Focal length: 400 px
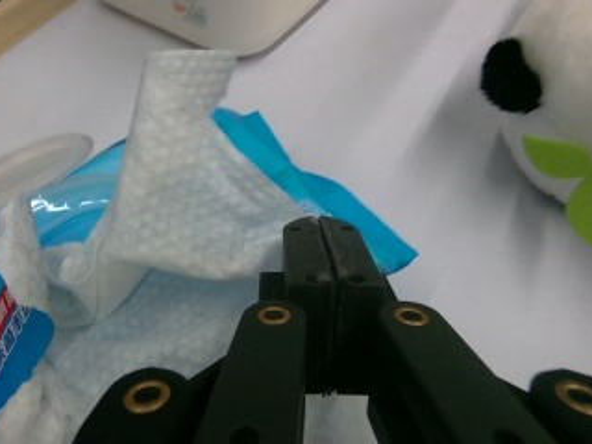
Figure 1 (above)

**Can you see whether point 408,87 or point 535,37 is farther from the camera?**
Point 408,87

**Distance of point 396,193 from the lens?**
Roughly 225 mm

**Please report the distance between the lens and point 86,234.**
Roughly 115 mm

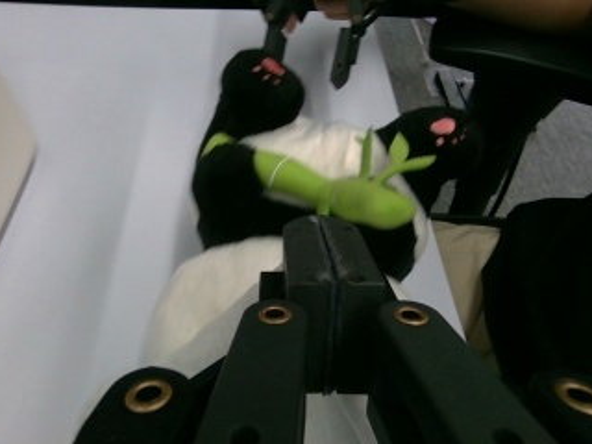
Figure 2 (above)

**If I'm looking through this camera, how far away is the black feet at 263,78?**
Roughly 219 mm

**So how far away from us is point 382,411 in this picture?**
Roughly 74 mm

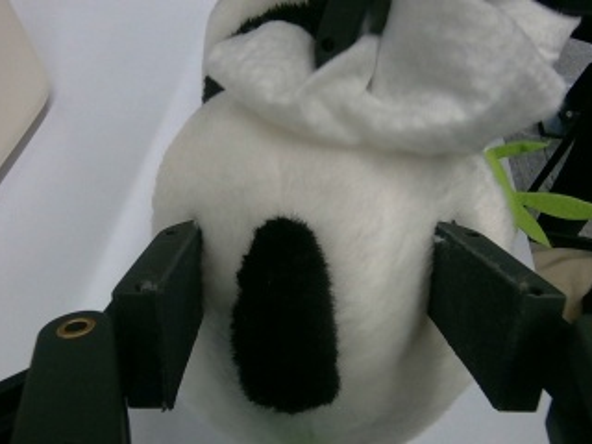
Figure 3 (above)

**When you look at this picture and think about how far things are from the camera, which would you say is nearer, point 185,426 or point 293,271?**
Point 293,271

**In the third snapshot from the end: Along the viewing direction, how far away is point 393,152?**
Roughly 239 mm

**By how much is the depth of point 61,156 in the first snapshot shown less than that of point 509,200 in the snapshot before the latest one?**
980 mm

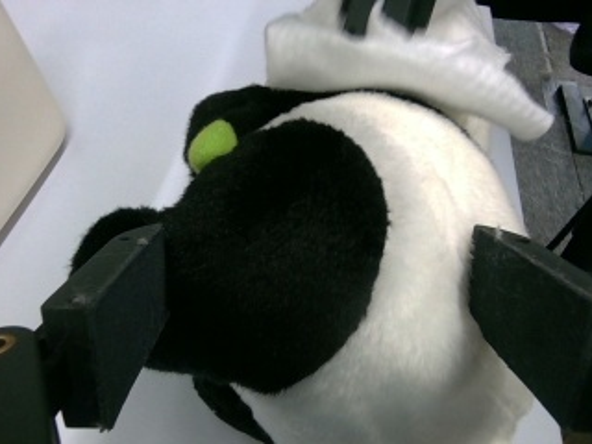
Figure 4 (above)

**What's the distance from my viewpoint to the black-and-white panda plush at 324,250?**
Roughly 103 mm

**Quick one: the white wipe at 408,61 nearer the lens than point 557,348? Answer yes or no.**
No

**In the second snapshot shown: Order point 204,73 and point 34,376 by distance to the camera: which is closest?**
Point 34,376

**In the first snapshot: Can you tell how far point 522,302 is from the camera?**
Roughly 195 mm

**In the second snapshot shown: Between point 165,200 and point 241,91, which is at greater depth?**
Point 165,200

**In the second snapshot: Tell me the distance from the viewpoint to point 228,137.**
Roughly 222 mm

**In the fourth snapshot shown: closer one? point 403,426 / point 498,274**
Point 498,274

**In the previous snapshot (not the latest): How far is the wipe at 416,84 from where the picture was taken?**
Roughly 77 mm

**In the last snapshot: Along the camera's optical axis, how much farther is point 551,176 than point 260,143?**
Roughly 1007 mm

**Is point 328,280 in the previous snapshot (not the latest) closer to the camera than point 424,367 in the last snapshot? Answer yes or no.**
Yes

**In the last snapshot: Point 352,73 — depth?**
Roughly 127 mm

